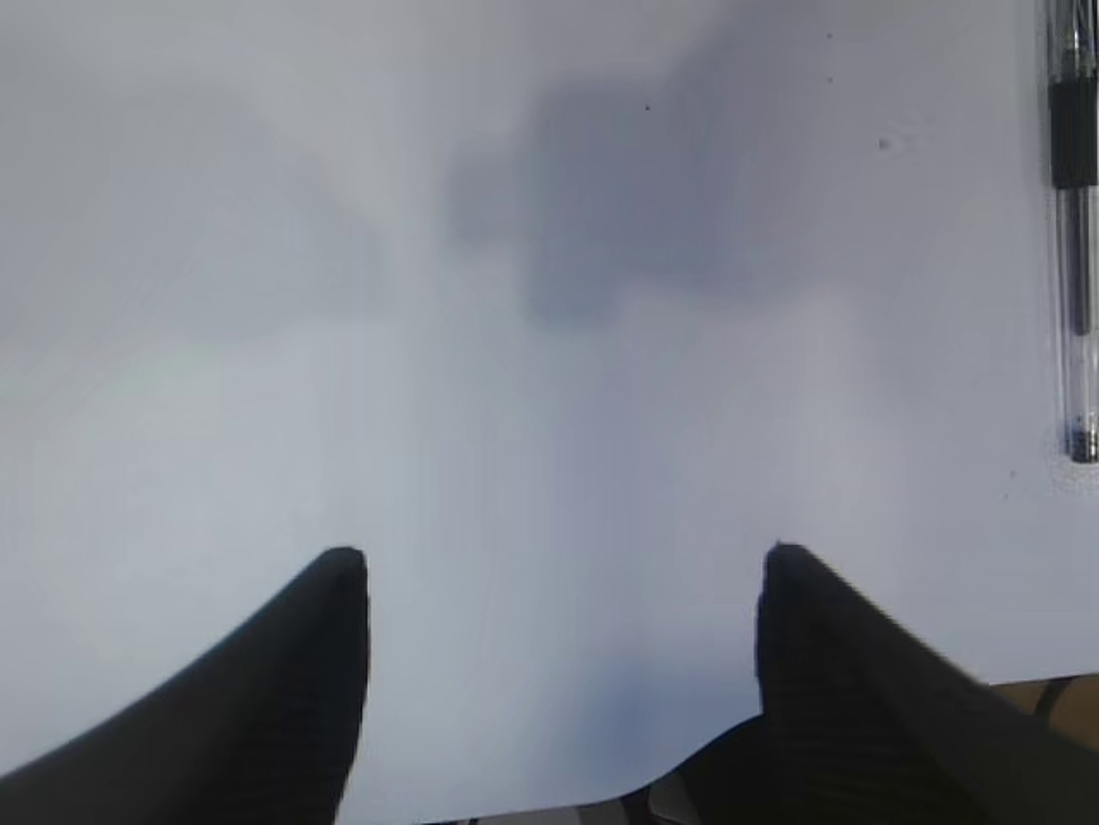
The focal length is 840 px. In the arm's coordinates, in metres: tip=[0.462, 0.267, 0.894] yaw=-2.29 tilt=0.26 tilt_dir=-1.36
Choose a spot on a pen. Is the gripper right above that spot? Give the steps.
Pen: pixel (1074, 47)
Where the gripper would land: (493, 427)
Error right in the picture ≈ 0.162 m
Error up in the picture ≈ 0.106 m
Picture right, in the arm's axes = (cos(yaw), sin(yaw)) = (cos(-2.29), sin(-2.29)) = (-0.659, -0.752)
Picture up, in the arm's axes = (-sin(yaw), cos(yaw)) = (0.752, -0.659)
Move = error right × picture right + error up × picture up = 0.162 × (-0.659, -0.752) + 0.106 × (0.752, -0.659) = (-0.027, -0.192) m
Goal = tip + move = (0.462, 0.267) + (-0.027, -0.192) = (0.435, 0.075) m
Distance to move = √((-0.027)² + (-0.192)²) = 0.194 m
Lined up (within 0.02 m)? 0.194 ≥ 0.02, so no
